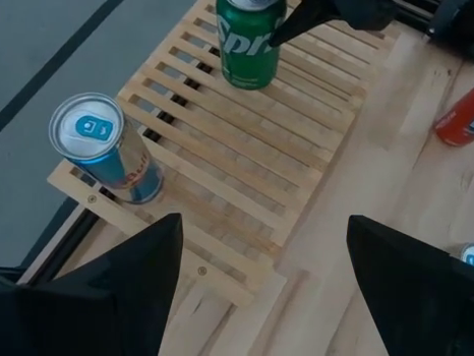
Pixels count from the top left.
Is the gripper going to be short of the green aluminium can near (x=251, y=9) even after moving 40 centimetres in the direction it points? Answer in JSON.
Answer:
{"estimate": false}
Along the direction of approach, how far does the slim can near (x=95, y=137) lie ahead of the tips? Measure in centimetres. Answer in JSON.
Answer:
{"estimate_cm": 12.2}
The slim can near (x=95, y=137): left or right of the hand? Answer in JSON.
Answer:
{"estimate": "left"}
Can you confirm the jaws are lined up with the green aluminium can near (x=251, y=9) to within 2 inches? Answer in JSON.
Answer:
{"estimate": false}
